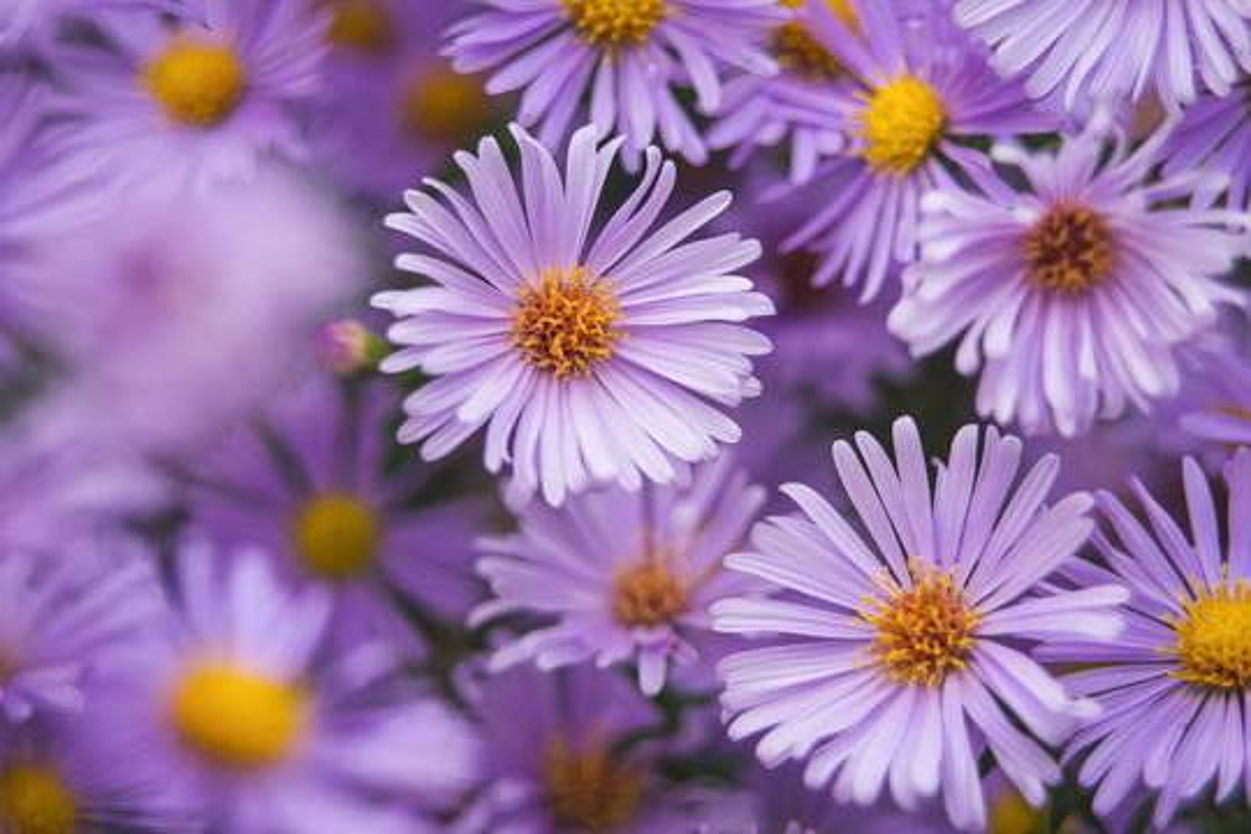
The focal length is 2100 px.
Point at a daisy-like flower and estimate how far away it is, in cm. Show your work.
Location: (573, 323)
Opposite edges: (388, 221), (754, 392)
Span in the image = sqrt((754 - 388)^2 + (392 - 221)^2) = 404 px
Real span ≈ 3.3 cm
Distance = focal length * real span / span in the image = 2100 * 3.3 / 404 = 17.2 cm
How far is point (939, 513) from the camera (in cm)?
16.5
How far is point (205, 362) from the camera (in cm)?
22.4
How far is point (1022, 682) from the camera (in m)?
0.156
